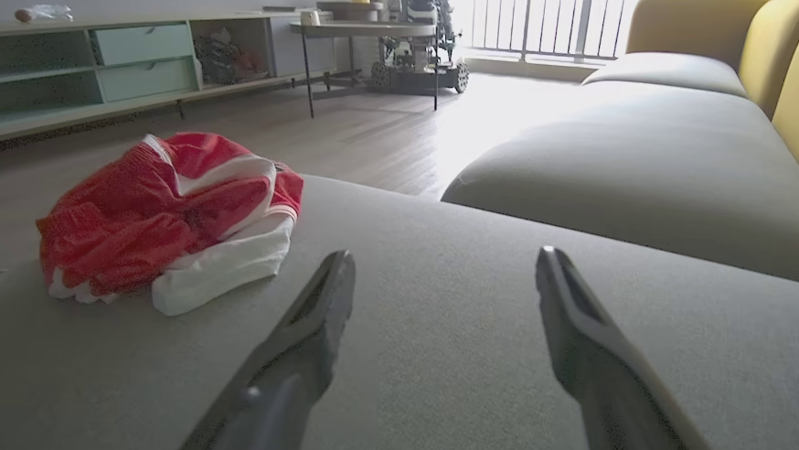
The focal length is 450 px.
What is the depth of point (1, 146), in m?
1.953
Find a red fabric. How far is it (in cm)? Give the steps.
Position in the image: (122, 225)
Opposite edges: (119, 159), (177, 257)
Span in pixels = sqrt((177 - 119)**2 + (257 - 159)**2) = 114 px
Actual span ~ 9.7 cm
Distance from the camera = focal length * actual span / span in pixels = 450 * 9.7 / 114 = 38.3 cm
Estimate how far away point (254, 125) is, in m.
2.321
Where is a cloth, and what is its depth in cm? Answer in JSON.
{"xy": [175, 220], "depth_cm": 37.7}
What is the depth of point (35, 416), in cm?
26.5
